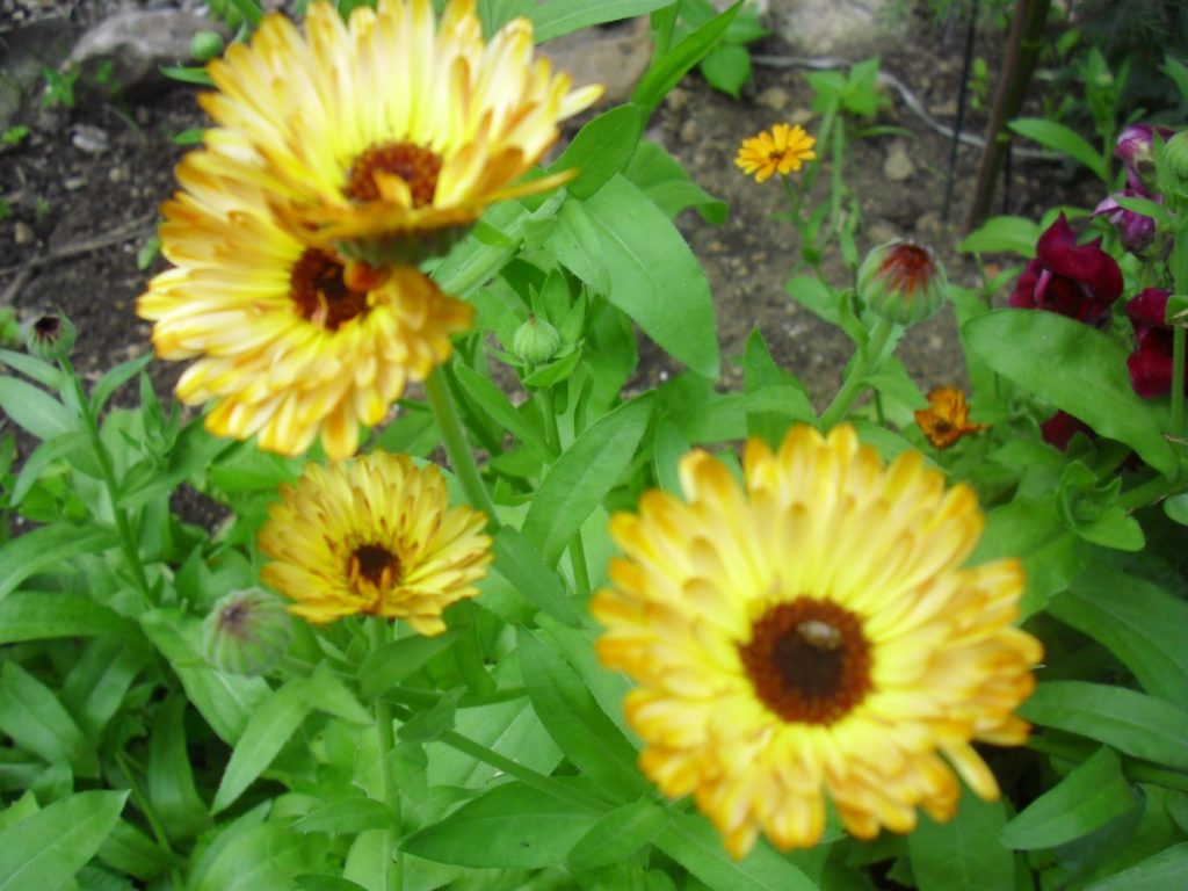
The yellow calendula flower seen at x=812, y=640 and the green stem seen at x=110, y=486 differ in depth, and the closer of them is the yellow calendula flower.
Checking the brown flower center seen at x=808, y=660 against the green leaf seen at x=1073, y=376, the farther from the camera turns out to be the green leaf.
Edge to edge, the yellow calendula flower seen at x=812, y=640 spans 7.1 centimetres.
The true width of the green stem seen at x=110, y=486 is 0.3 centimetres.
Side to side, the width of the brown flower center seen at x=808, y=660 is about 2.1 centimetres.
